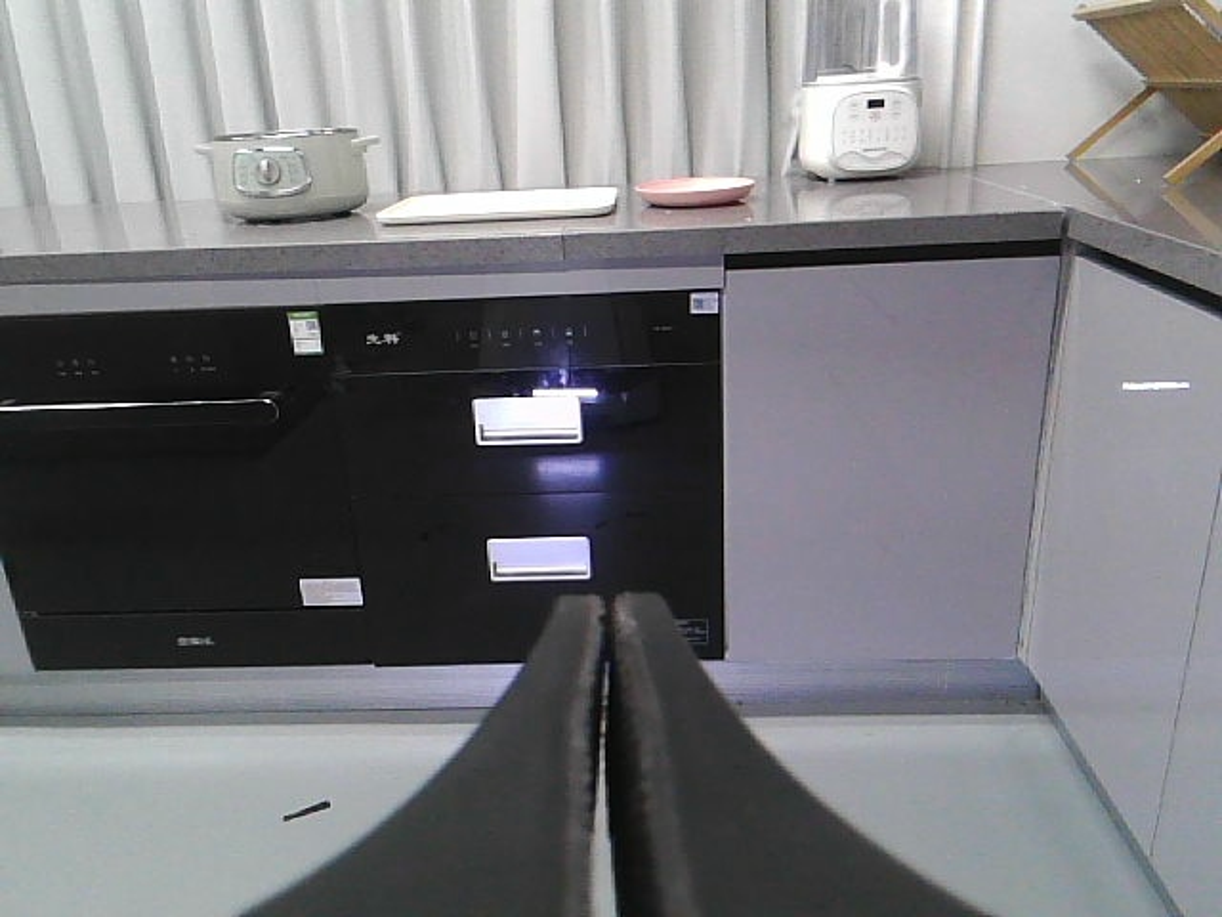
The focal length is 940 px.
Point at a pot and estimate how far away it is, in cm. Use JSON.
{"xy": [270, 172], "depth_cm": 150.0}
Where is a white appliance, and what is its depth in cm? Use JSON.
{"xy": [860, 104], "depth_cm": 164.4}
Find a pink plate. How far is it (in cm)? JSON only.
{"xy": [669, 191], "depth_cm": 148.3}
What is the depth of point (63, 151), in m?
1.98
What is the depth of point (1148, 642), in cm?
111.7
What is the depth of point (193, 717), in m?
1.67
